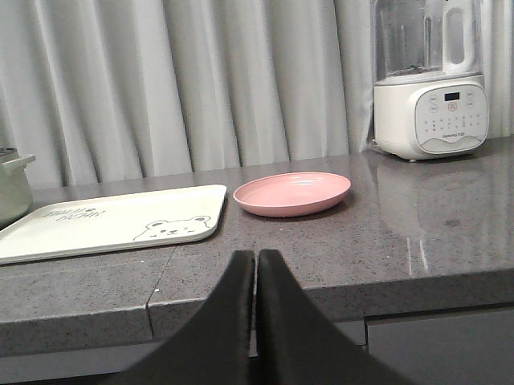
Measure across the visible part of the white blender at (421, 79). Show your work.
Actual size ≈ 22.7 cm
Endpoints: (376, 80), (483, 78)
Size in the image = sqrt((483 - 376)^2 + (80 - 78)^2) = 107 px
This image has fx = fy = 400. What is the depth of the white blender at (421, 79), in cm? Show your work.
Depth = focal length * actual size / size in the image = 400 * 22.7 / 107 = 84.9 cm
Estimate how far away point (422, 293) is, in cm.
41.4
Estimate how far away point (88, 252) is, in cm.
57.0
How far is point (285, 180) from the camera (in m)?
0.765
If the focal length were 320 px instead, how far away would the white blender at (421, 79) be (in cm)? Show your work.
Depth = focal length * actual size / size in the image = 320 * 22.7 / 107 = 67.9 cm
